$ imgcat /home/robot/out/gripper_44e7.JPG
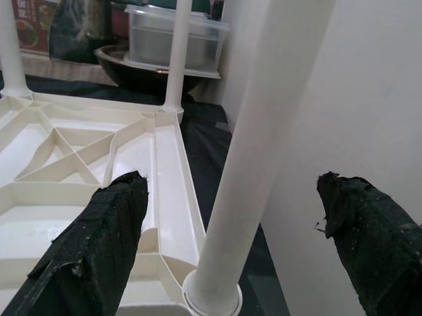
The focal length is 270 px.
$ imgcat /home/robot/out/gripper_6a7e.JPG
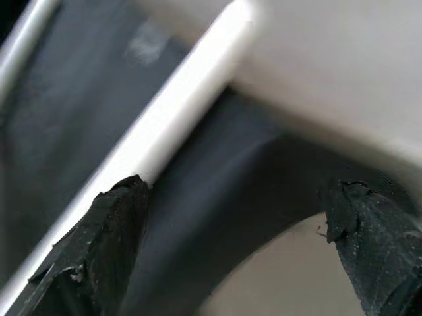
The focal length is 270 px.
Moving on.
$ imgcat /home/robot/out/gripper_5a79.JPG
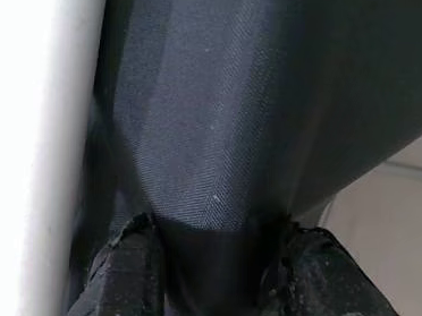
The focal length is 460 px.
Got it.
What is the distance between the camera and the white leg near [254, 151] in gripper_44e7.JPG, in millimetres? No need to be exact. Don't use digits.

one hundred fifty millimetres

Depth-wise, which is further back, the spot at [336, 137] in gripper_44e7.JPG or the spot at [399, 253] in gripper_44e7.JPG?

the spot at [336, 137] in gripper_44e7.JPG

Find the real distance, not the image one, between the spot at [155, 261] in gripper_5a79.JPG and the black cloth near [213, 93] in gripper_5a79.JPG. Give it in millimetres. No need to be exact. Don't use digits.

thirty-three millimetres

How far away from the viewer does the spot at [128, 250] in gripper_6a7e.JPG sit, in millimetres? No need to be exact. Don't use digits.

eighty-one millimetres

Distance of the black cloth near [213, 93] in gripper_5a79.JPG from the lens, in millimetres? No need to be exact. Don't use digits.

eighty-seven millimetres

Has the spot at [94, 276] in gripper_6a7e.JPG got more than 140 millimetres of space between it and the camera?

no

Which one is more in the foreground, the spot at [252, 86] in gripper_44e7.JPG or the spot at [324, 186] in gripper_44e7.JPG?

the spot at [324, 186] in gripper_44e7.JPG

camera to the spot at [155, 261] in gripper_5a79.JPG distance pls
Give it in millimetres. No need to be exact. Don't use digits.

eighty-three millimetres

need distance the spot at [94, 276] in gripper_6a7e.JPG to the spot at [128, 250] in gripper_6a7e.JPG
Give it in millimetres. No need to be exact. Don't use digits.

eighteen millimetres

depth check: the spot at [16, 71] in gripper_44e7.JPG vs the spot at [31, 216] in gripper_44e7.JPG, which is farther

the spot at [16, 71] in gripper_44e7.JPG

